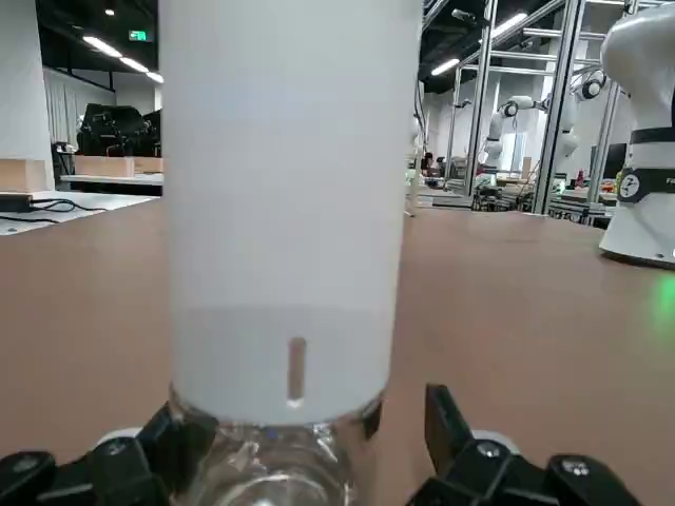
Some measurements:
nearer item, the upright lid at pixel (286, 189) vs the point at (121, 362): the upright lid at pixel (286, 189)
the bottle at pixel (268, 473)-the point at (617, 72) closer to camera: the bottle at pixel (268, 473)
measured distance the bottle at pixel (268, 473) to the point at (121, 362): 7.6 inches
depth excess of the point at (435, 378) over the point at (378, 207): 6.4 inches
the point at (596, 287) or the point at (367, 35) farther away: the point at (596, 287)
distance from camera to the point at (594, 300): 17.8 inches
